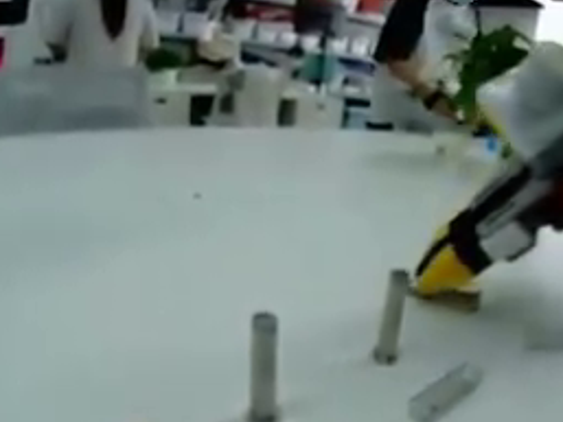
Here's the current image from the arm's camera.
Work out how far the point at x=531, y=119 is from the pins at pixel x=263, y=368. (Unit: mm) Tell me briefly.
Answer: 221 mm or so.
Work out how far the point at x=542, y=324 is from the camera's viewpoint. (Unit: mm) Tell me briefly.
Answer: Roughly 314 mm.
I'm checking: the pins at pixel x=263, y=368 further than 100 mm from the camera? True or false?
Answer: true
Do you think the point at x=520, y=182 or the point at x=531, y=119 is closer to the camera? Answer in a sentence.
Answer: The point at x=531, y=119 is the nearer one.
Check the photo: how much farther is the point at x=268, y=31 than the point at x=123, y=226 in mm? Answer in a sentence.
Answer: It's 4161 mm deeper.
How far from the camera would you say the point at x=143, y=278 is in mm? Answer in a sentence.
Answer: That's 359 mm.
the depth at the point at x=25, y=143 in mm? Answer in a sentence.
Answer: That's 909 mm.
